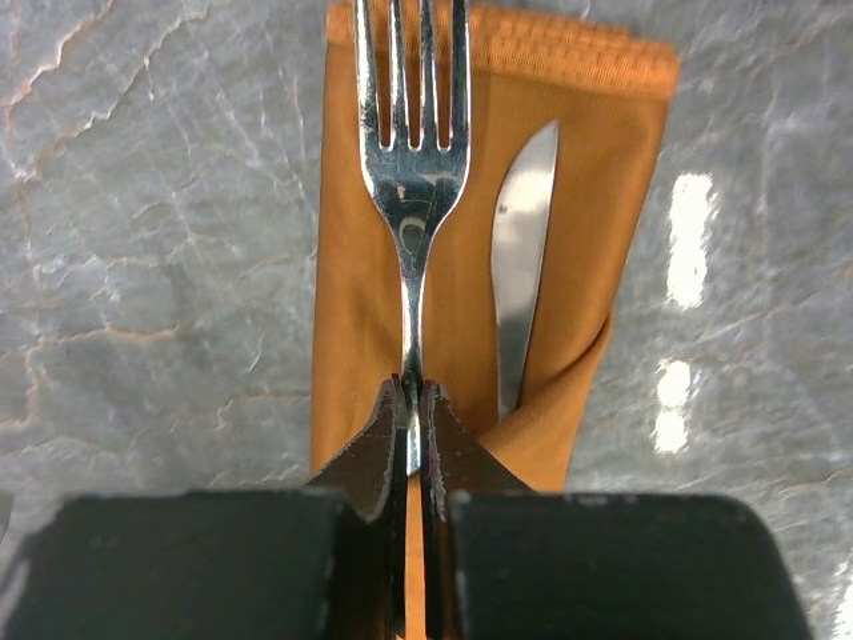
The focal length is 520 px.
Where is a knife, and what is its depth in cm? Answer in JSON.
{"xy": [520, 227], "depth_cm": 13.8}
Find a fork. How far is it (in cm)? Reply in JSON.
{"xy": [416, 180], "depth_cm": 12.2}
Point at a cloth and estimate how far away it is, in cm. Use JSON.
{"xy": [543, 67], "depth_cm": 11.9}
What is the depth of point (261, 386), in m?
0.19
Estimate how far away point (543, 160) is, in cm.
13.0
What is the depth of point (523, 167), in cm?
13.2
